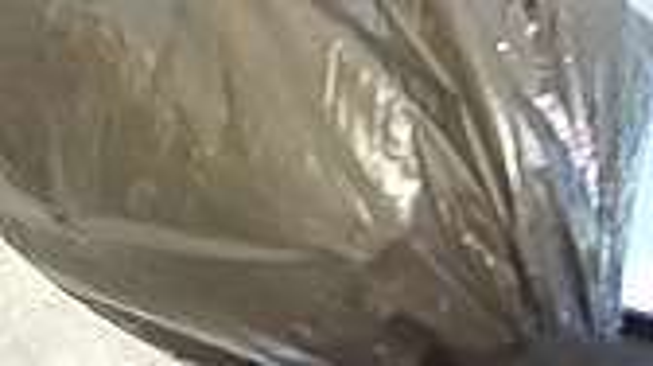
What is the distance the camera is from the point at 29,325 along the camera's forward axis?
0.577 m

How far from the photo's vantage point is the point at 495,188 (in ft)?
0.378

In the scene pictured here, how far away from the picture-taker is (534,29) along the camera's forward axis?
0.121 meters

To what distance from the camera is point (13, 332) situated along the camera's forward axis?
1.900ft

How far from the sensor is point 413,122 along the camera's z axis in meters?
0.118

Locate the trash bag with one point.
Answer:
(242, 157)
